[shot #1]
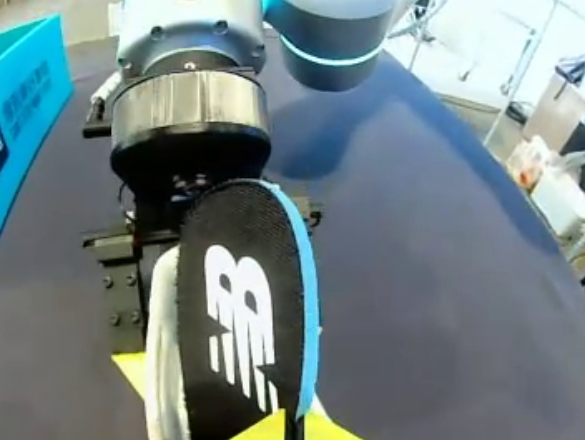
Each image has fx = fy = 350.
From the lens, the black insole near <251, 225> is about 121 millimetres away.
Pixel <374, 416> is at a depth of 206 millimetres.
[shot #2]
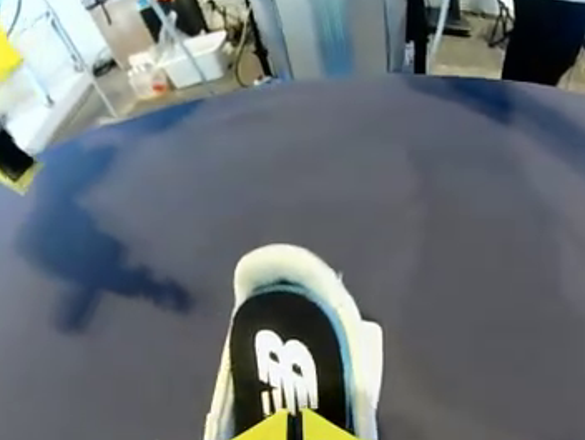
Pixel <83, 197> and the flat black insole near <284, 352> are 397 millimetres apart.
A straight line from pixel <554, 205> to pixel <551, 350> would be 146 millimetres long.
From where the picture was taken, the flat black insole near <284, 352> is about 145 millimetres away.
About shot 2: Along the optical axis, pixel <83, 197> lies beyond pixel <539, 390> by 231 millimetres.
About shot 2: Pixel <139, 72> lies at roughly 2109 millimetres from the camera.
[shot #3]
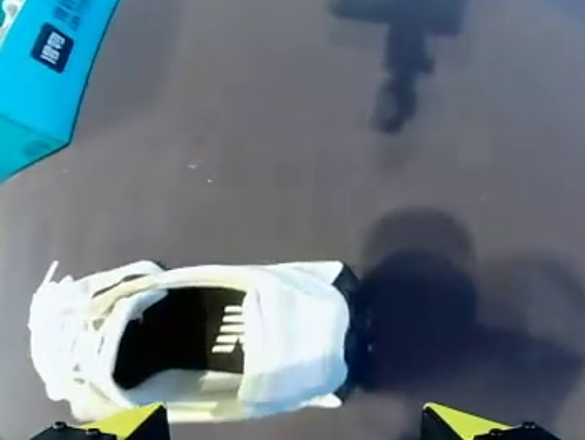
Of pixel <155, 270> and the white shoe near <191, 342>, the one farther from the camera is pixel <155, 270>.
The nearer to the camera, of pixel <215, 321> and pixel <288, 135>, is pixel <215, 321>.
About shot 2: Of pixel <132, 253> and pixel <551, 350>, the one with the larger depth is pixel <132, 253>.
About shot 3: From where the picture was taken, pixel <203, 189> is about 272 millimetres away.
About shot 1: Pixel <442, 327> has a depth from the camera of 262 millimetres.
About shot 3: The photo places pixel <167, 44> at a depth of 336 millimetres.
